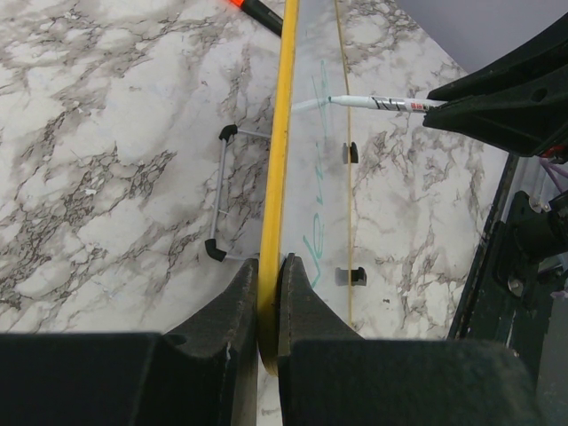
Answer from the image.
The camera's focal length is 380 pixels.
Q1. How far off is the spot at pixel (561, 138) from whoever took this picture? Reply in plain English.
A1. Depth: 0.245 meters.

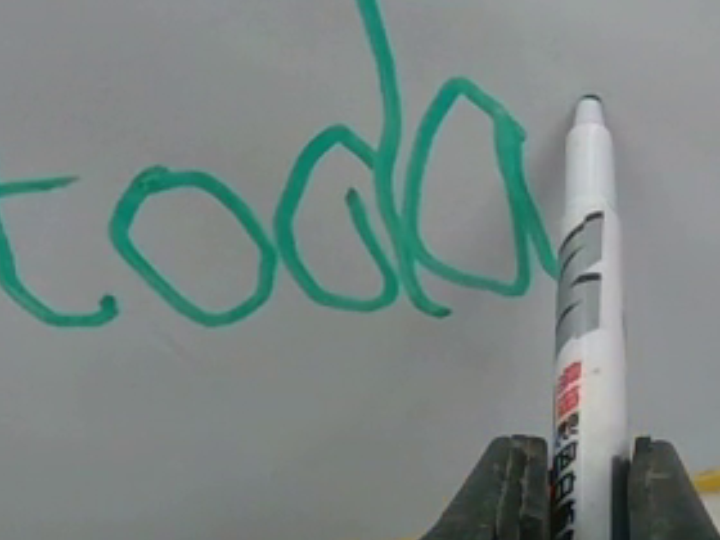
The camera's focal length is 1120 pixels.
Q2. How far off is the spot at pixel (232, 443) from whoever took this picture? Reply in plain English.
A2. Depth: 0.232 meters.

